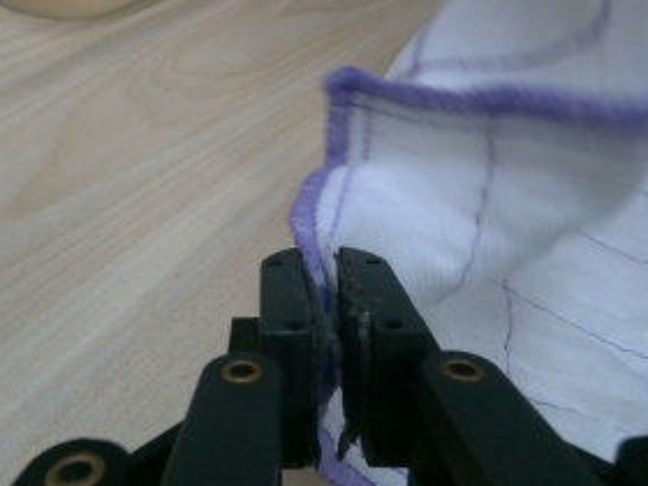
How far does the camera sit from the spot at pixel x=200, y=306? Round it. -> 14 centimeters
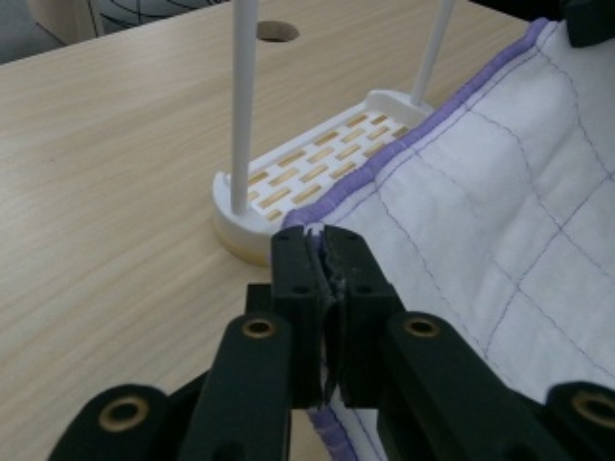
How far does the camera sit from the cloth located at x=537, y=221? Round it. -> 22 centimeters
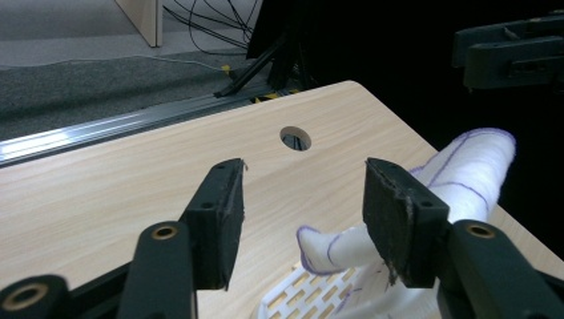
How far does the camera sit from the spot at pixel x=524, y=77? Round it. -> 16 centimeters
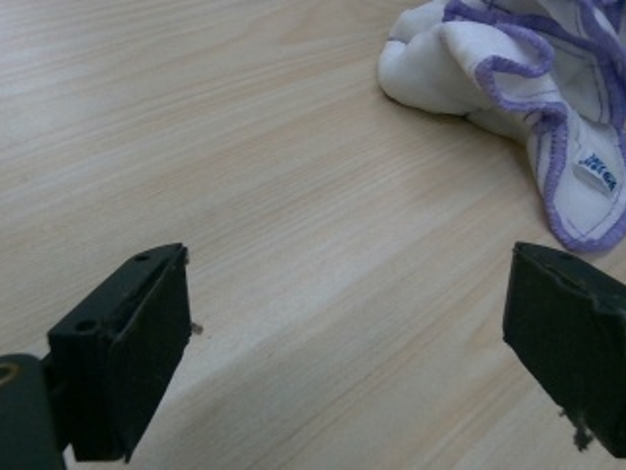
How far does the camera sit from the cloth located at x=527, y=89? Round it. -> 17 centimeters
